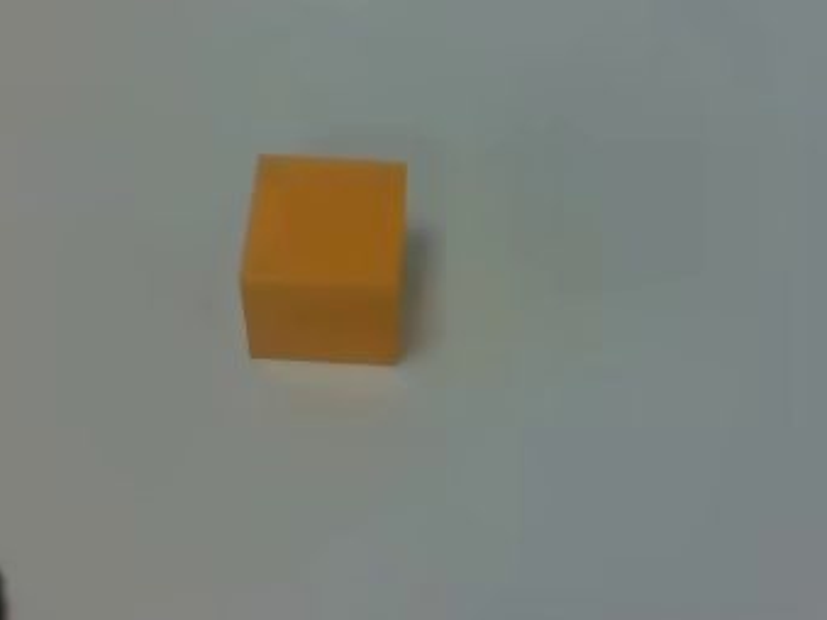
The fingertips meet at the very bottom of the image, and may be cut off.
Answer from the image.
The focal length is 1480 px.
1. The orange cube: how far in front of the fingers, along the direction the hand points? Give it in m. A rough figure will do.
About 0.25 m.
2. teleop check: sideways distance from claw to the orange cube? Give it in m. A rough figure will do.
0.03 m to the left.
